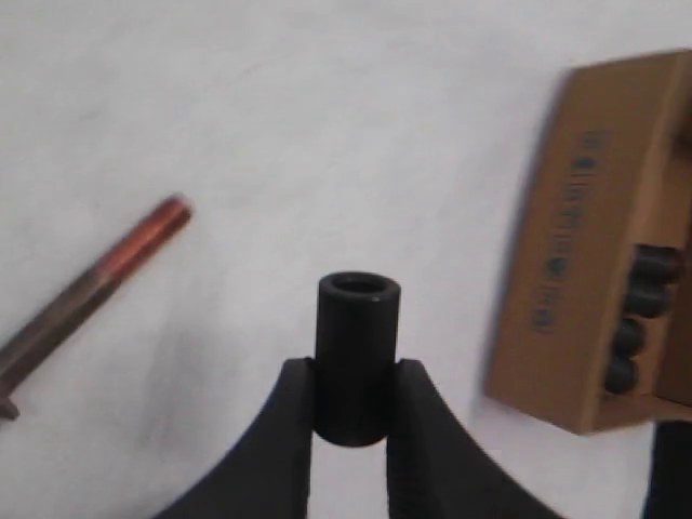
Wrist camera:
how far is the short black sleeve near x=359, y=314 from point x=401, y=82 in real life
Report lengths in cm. Close to 9.5 cm.
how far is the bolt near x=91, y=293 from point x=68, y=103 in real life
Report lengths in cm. Close to 4.6 cm.
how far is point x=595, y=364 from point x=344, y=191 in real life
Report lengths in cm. Close to 11.7 cm.
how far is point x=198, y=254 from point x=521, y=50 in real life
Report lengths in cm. Close to 13.5 cm.
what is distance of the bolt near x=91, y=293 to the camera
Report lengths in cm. I'd estimate 13.4 cm.
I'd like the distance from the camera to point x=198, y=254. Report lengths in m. Estimated at 0.151 m.
